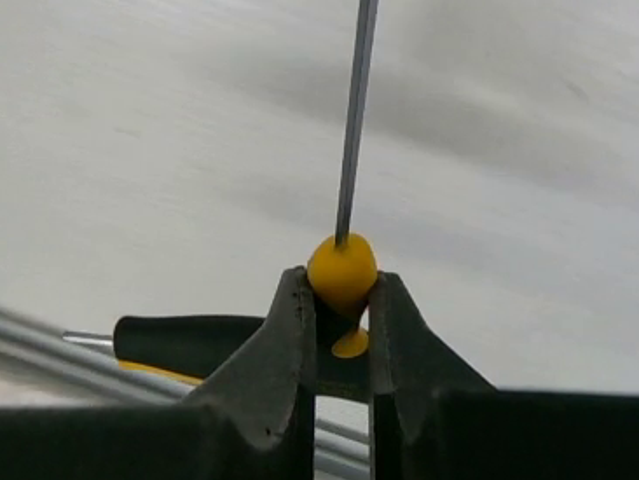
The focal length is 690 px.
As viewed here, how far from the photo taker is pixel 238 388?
0.086 metres

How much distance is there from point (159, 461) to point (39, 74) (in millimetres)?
243

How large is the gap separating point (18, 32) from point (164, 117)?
59 mm

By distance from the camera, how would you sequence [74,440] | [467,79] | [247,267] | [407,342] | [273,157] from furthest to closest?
[247,267], [273,157], [467,79], [407,342], [74,440]

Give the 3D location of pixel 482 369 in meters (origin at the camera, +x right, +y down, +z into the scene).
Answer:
(0.064, 0.050, 0.270)

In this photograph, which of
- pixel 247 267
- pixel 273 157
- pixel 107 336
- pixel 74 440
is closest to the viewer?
pixel 74 440

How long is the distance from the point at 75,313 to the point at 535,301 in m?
0.196

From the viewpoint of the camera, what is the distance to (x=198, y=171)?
0.830 feet

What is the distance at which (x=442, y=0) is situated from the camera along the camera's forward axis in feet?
0.646

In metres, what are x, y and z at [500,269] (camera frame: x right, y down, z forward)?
(0.064, 0.010, 0.243)

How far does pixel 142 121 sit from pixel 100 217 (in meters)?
0.051

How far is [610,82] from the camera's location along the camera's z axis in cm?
19.8

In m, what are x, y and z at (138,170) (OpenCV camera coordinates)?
(-0.067, -0.026, 0.259)

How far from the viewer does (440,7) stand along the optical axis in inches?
7.80

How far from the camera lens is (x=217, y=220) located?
0.263 meters

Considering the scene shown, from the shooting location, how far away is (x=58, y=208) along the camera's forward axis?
280mm

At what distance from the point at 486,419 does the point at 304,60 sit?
0.196 metres

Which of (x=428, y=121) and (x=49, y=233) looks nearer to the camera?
(x=428, y=121)

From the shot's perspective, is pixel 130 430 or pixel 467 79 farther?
pixel 467 79

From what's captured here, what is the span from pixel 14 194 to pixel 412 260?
6.40 inches

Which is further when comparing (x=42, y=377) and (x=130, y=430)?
(x=42, y=377)

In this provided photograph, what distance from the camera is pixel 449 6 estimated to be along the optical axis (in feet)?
0.647

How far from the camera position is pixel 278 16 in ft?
0.697
